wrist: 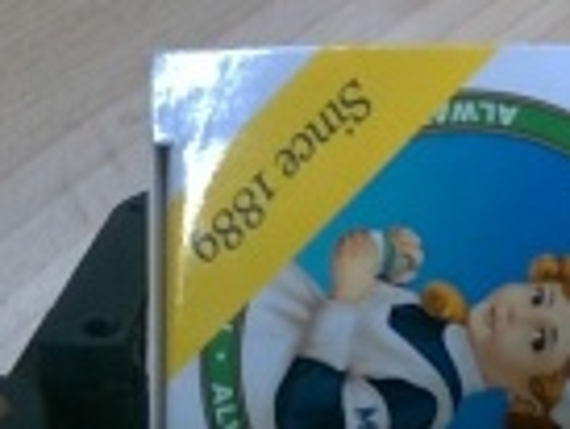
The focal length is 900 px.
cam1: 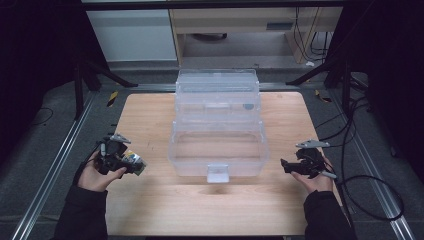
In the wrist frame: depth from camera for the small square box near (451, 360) 7.0 cm
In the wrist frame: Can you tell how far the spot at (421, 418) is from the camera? 7.0 cm
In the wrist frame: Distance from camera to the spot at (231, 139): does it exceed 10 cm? no
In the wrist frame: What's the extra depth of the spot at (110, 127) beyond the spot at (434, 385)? 13.8 cm
